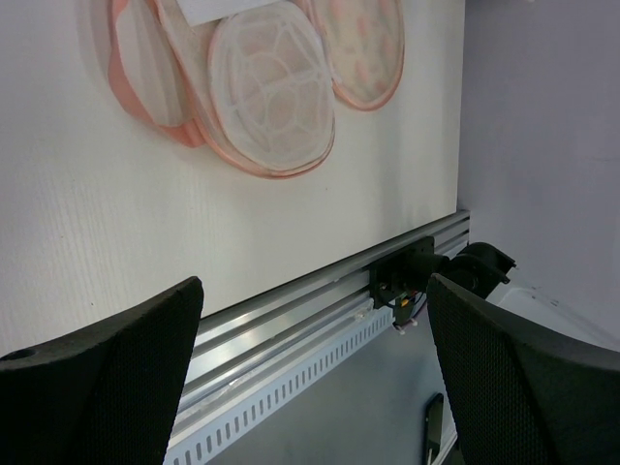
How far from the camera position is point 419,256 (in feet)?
1.896

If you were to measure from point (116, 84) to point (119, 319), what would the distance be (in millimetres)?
215

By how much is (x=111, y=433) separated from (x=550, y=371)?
0.301ft

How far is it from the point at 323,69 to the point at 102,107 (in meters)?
0.217

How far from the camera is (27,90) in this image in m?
0.218

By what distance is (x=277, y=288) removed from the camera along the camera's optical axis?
40.1 cm

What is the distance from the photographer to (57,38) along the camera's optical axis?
8.89 inches

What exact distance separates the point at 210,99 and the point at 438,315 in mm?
237

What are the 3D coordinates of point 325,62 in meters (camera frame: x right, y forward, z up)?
(0.011, 0.397, 0.181)

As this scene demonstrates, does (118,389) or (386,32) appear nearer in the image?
(118,389)

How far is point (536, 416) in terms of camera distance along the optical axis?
74mm

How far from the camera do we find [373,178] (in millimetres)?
516

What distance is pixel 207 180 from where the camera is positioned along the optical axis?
31.9 centimetres

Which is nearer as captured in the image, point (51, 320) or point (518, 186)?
point (51, 320)

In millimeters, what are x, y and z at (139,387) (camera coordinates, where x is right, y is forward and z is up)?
(-45, 97, -39)

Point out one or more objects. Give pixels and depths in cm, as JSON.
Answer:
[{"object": "metal rail", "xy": [291, 310], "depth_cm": 42.0}]

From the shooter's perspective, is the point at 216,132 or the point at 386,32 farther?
the point at 386,32

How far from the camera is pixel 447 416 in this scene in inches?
34.28
